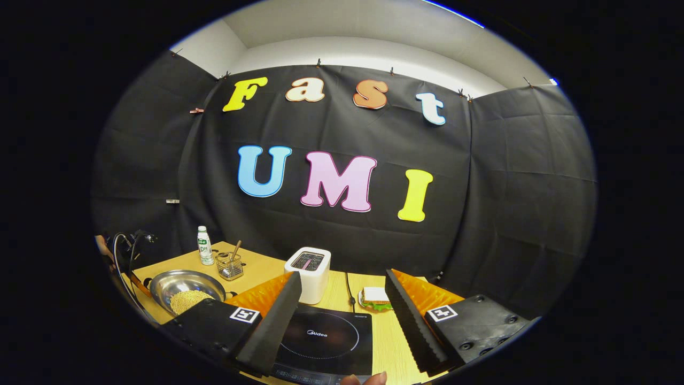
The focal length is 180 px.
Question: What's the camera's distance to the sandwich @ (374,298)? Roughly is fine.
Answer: 48cm

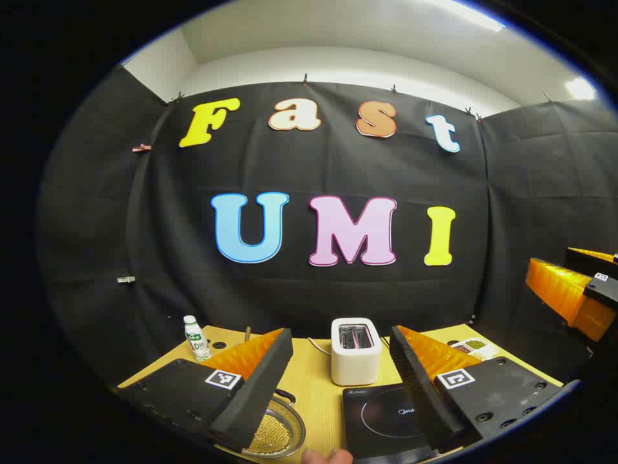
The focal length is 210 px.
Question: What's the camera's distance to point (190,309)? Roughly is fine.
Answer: 80cm

